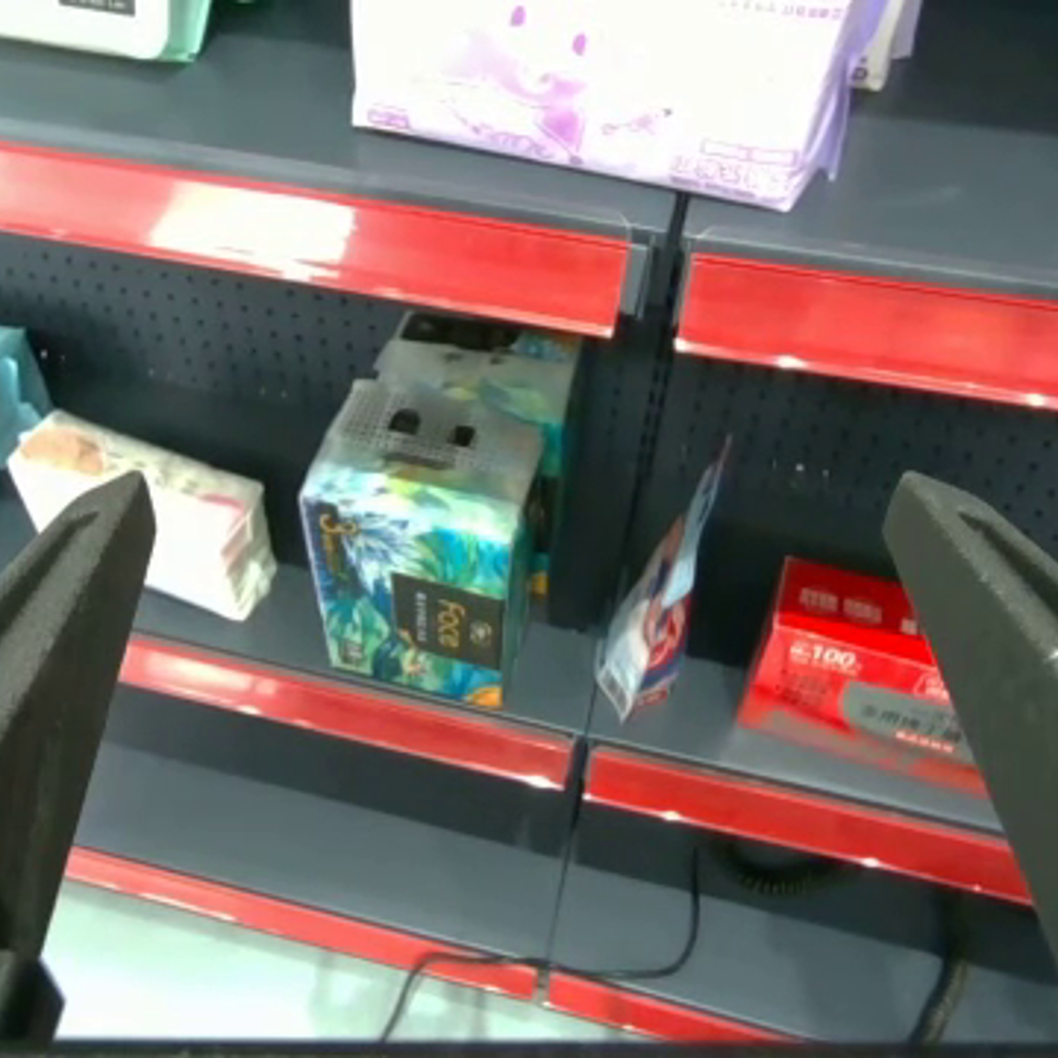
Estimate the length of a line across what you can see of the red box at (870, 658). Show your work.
True size ≈ 10.4 cm
Edges: (857, 733), (885, 580)
Size in pixels = sqrt((885 - 857)^2 + (733 - 580)^2) = 156 px
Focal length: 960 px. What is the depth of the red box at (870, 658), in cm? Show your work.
Depth = focal length * true size / size in pixels = 960 * 10.4 / 156 = 64.0 cm
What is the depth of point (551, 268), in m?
0.393
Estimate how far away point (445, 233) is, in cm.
39.8
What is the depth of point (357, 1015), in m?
1.099
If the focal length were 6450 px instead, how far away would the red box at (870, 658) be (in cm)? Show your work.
Depth = focal length * true size / size in pixels = 6450 * 10.4 / 156 = 430.0 cm
